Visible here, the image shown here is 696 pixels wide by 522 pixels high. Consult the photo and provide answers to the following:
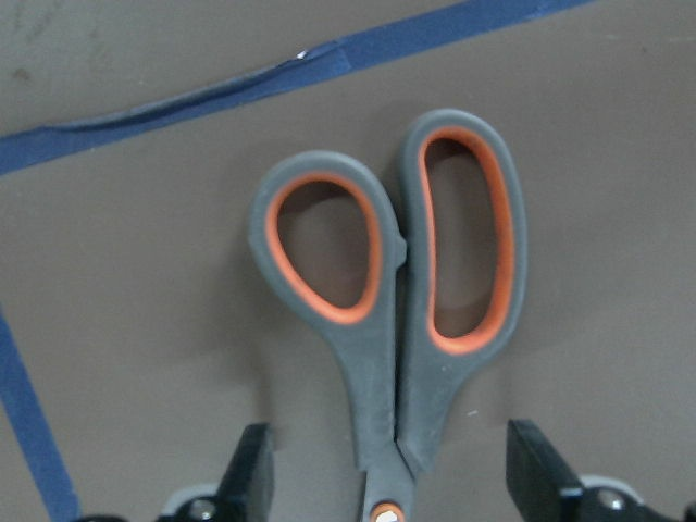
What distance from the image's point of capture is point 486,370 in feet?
0.516

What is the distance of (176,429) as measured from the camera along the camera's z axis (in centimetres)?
15.0

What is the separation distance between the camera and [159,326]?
0.481 ft

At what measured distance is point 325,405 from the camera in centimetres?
15.4

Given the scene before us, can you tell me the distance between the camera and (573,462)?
6.42 inches

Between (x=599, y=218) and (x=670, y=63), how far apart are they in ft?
0.167

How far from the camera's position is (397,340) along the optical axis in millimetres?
149

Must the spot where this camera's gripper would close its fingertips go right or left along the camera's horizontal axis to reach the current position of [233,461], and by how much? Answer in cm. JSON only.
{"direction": "left", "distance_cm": 4.2}

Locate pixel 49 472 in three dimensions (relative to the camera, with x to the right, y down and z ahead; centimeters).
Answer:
(-8.8, 6.2, 14.8)

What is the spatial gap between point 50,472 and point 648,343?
18.8 cm

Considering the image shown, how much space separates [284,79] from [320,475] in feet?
0.389

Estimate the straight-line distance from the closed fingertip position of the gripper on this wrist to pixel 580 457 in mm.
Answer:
63

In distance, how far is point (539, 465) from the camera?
0.403 feet

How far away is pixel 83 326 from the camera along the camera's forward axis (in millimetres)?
144

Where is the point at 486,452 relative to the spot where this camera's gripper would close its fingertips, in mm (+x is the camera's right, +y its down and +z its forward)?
(31, 3, 0)

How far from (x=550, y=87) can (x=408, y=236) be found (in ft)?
0.202

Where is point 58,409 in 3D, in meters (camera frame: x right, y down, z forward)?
(-0.085, 0.043, 0.146)

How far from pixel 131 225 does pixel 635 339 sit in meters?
0.158

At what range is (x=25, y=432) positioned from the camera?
0.146 meters

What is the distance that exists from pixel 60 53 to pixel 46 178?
34mm

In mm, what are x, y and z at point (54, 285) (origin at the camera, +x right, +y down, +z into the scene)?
(-83, 6, 142)
